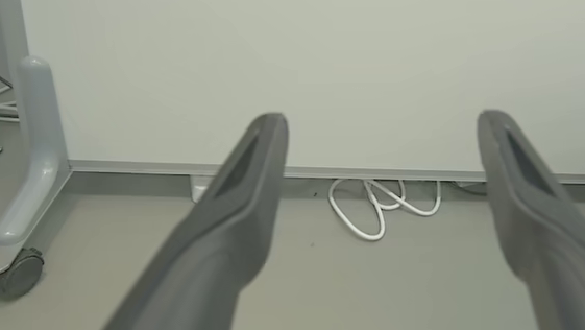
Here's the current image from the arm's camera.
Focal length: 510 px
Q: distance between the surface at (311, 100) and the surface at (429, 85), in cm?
about 18.1 cm

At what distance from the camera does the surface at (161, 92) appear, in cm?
about 77.3 cm

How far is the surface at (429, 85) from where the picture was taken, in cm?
about 74.7 cm

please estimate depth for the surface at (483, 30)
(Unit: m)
about 0.689 m

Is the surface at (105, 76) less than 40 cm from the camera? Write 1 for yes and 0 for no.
0

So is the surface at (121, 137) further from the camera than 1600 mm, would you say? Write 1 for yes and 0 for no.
0

